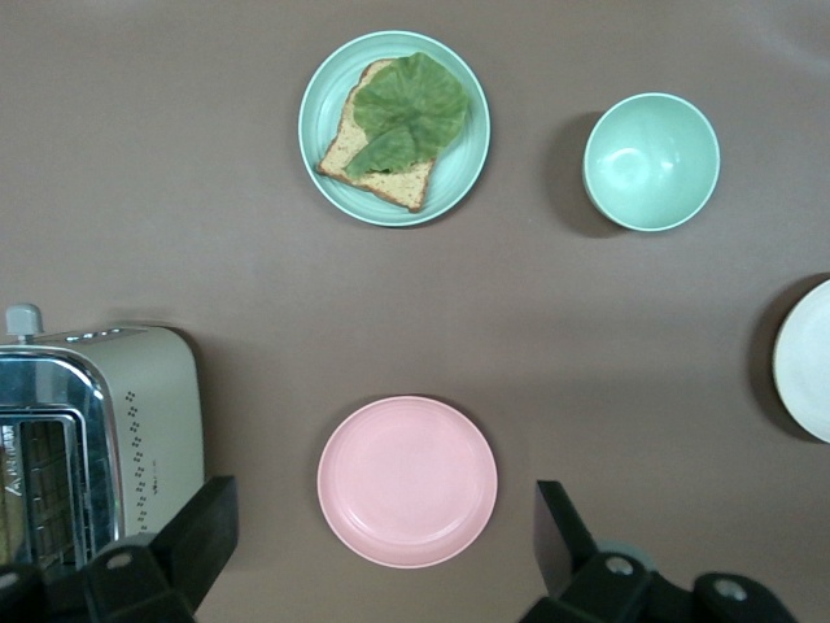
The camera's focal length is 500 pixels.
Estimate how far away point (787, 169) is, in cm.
54.5
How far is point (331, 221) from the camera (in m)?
0.551
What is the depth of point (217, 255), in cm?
55.5
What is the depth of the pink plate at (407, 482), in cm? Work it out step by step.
Real span ≈ 20.1 cm
Edge pixels: (317, 482), (497, 482)
Apparent span = 497 - 317 = 180 px
Depth = focal length · real span / apparent span = 500 · 20.1 / 180 = 55.8 cm
